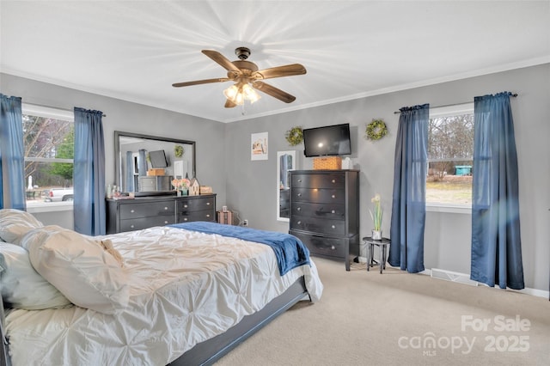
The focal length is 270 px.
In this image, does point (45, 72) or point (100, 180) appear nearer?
point (45, 72)

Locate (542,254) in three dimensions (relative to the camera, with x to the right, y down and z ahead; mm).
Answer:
(2968, 796, 3025)

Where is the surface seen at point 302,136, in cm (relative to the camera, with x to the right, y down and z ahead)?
(48, -84, 488)

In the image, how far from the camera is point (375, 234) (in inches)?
151

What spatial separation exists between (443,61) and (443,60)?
1.0 inches

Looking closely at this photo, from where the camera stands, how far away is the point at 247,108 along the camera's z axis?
16.8 feet

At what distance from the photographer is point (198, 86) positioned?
385 cm

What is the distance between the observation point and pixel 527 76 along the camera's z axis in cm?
309

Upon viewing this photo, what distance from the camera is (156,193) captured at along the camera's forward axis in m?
4.74

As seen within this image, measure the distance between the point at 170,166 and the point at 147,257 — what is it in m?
3.15

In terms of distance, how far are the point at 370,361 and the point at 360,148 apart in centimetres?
305

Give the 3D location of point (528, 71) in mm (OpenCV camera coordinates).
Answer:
(2865, -1256, 3078)

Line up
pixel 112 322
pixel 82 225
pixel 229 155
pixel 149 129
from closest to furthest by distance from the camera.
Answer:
pixel 112 322, pixel 82 225, pixel 149 129, pixel 229 155

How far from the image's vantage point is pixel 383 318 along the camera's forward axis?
255 centimetres

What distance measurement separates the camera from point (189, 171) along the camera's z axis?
17.3 feet

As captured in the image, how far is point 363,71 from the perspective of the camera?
3.37 metres

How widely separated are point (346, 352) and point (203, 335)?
1.09 m

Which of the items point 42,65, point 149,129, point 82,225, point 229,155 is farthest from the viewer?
point 229,155

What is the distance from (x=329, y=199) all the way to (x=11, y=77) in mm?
4340

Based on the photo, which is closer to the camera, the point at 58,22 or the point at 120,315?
the point at 120,315

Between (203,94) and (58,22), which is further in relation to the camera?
(203,94)

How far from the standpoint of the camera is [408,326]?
7.92 feet

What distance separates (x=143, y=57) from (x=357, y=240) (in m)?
3.81
